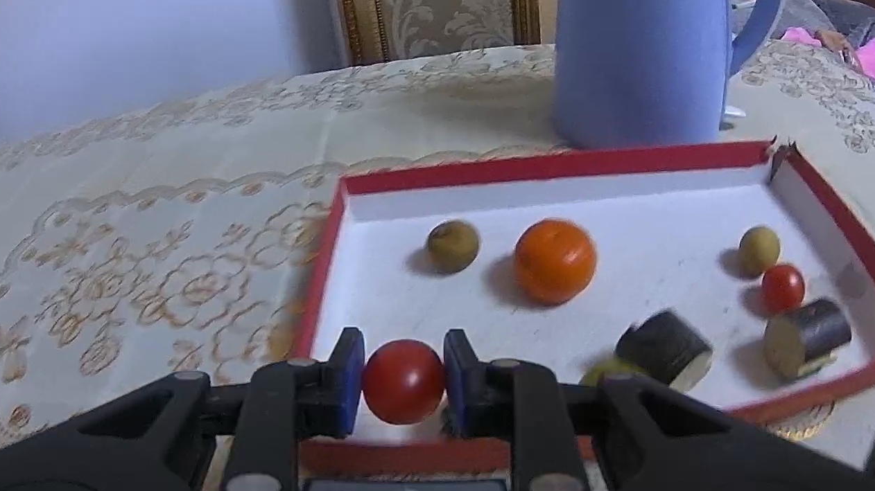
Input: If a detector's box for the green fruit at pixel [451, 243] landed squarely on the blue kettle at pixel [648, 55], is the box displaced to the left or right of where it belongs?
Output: right
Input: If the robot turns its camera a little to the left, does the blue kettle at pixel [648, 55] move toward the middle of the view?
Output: no
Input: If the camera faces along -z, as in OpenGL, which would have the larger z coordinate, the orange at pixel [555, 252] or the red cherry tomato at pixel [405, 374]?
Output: the red cherry tomato
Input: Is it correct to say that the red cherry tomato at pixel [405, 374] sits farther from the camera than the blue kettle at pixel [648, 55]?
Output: no
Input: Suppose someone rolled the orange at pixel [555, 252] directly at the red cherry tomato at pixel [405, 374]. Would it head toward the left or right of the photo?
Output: left
